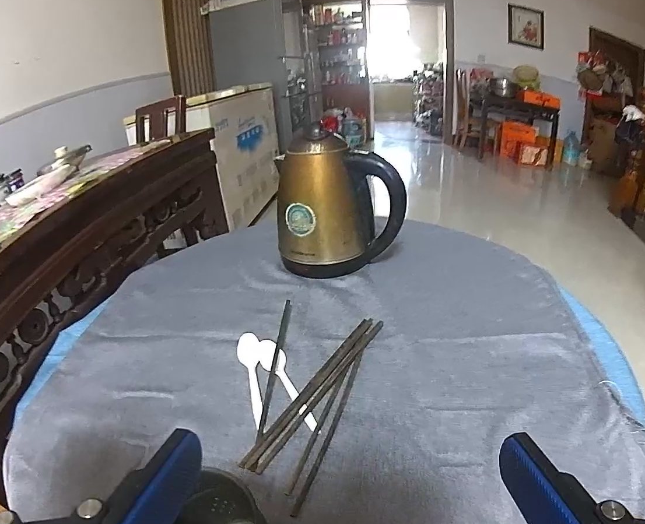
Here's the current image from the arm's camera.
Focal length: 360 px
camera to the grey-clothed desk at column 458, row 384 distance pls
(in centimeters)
The grey-clothed desk at column 458, row 384 sits about 35.3 cm away.
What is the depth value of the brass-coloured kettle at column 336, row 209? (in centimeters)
51.7 cm or so.
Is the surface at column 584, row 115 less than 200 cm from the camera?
No
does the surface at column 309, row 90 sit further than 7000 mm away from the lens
No
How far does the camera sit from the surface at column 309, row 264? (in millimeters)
Roughly 550 mm from the viewpoint.
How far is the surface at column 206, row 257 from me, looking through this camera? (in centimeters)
The depth is 66.3 cm.
